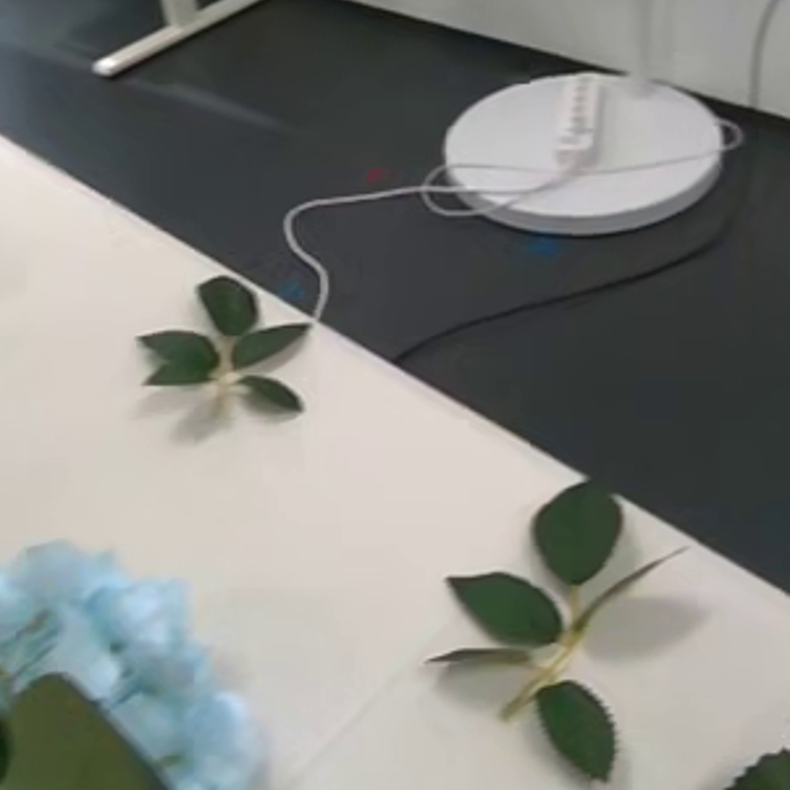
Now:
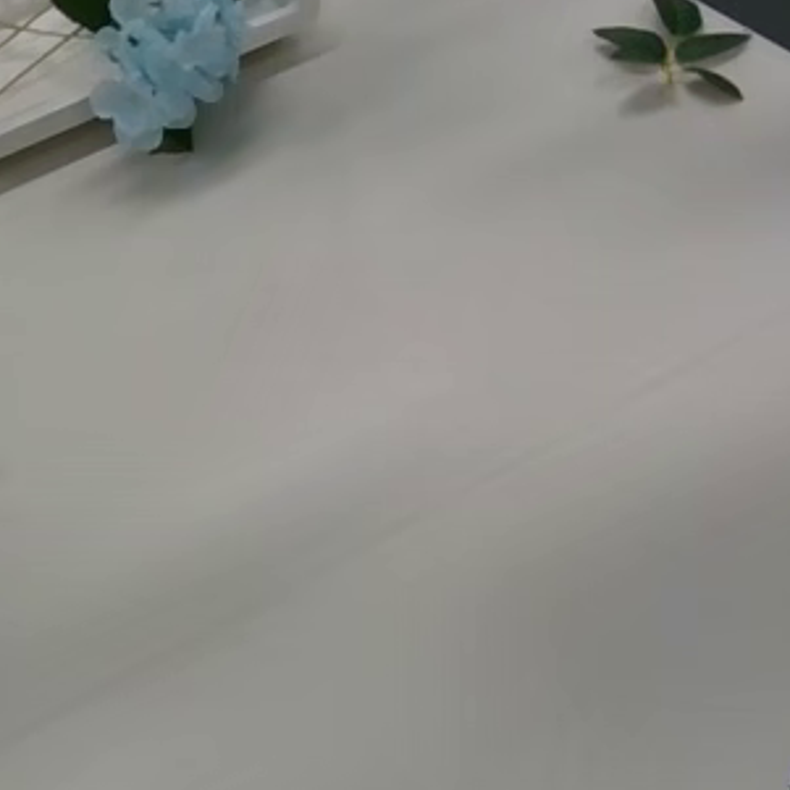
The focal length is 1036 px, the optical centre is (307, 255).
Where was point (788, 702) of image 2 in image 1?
out of view
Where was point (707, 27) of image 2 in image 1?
[265, 319]
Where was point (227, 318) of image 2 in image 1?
out of view
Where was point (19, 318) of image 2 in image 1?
out of view
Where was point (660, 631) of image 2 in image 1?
out of view
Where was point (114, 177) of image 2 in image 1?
out of view
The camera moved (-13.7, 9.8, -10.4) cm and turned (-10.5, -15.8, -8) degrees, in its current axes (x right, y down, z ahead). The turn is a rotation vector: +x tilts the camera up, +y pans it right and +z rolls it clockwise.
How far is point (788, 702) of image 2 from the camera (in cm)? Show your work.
In image 1: out of view, so can't triangulate
Depth by eye: about 42.4 cm
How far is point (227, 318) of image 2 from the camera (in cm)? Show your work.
In image 1: out of view, so can't triangulate
Depth by eye: about 66.6 cm
